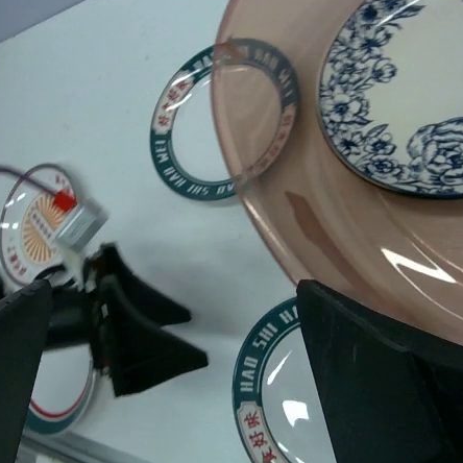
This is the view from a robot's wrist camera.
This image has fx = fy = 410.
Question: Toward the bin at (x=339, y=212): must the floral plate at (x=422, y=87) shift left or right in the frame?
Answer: left

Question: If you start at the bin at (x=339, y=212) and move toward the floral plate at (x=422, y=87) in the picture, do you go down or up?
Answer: up

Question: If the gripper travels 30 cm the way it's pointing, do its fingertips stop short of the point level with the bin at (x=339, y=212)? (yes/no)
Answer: no

